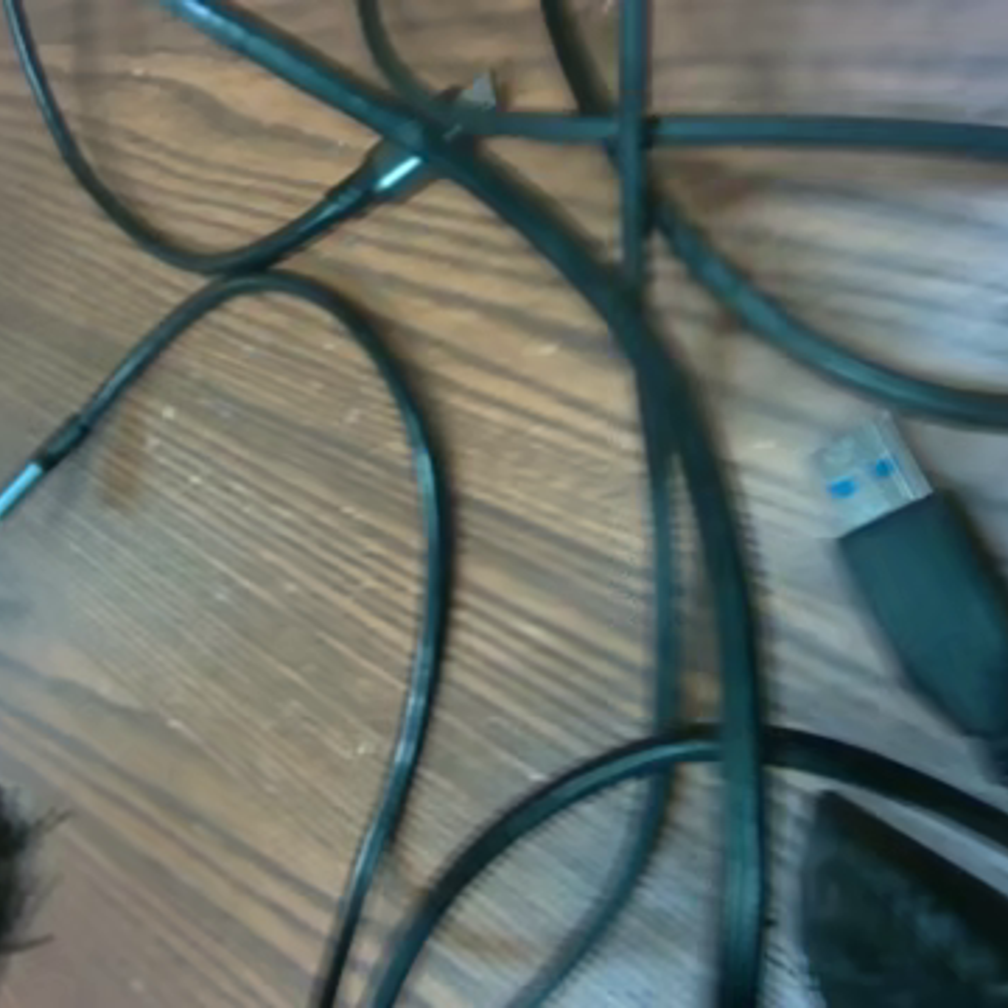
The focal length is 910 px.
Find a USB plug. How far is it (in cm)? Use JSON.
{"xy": [928, 583], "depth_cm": 11.5}
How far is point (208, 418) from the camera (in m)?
0.220
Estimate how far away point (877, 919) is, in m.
0.077
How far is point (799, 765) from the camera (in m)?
0.131
